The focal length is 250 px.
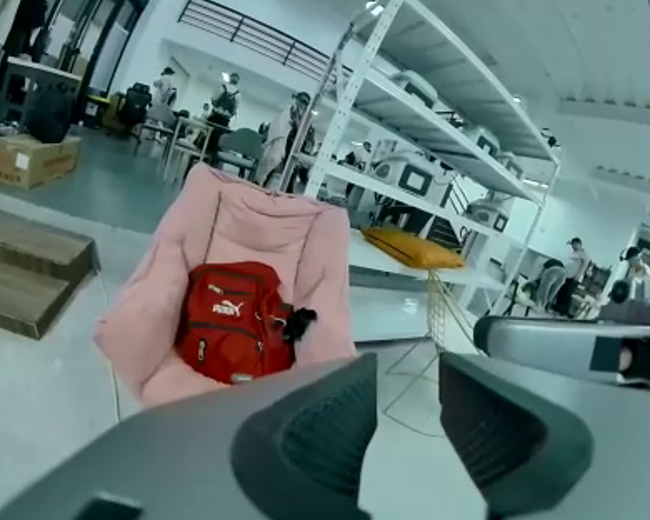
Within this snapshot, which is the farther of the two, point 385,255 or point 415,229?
point 415,229

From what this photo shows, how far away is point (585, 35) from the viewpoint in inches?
30.10

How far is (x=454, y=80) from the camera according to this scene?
1.19 metres

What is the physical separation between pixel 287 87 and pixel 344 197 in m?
3.81

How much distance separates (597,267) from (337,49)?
537.2 centimetres

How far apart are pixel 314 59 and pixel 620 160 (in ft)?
21.52

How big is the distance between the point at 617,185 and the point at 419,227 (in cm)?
366.5

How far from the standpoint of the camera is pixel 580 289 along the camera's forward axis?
3.01 metres

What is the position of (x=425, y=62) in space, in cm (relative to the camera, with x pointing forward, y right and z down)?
(114.4, 53.1, -118.5)

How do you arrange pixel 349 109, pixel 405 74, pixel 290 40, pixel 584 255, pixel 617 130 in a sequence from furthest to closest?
pixel 290 40 → pixel 584 255 → pixel 617 130 → pixel 405 74 → pixel 349 109

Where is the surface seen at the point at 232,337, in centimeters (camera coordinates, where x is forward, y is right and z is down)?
(67.4, -24.5, 20.1)

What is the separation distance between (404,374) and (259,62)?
6.46 meters

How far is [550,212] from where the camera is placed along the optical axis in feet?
11.71

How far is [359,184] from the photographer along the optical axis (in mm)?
1039

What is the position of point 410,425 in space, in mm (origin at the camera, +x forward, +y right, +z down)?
(1118, 376, 849)

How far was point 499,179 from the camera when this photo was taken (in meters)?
1.47

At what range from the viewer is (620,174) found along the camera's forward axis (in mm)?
1977

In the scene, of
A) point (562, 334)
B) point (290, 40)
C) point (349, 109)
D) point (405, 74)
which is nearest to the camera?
point (562, 334)

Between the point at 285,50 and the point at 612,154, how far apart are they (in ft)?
22.09

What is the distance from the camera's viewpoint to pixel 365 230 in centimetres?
163.7

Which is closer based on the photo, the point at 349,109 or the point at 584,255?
the point at 349,109

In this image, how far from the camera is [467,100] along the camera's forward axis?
1.34 metres
